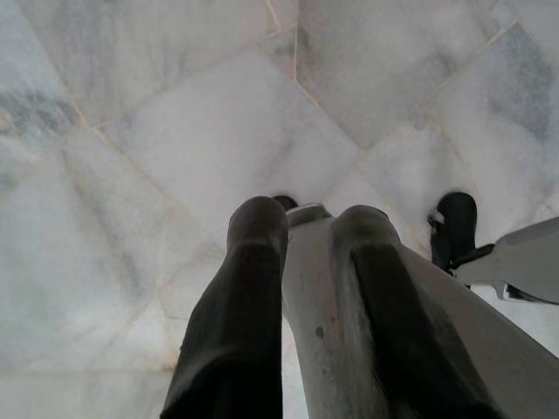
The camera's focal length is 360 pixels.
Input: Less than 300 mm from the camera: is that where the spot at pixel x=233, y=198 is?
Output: No
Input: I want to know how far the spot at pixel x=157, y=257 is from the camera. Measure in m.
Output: Somewhere near 0.603 m.
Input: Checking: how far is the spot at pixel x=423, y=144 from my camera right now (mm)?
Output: Its depth is about 594 mm.
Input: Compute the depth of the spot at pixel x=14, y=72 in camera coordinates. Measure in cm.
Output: Roughly 58.2 cm.
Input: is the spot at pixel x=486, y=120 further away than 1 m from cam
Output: No
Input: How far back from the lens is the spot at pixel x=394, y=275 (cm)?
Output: Approximately 6.8 cm.
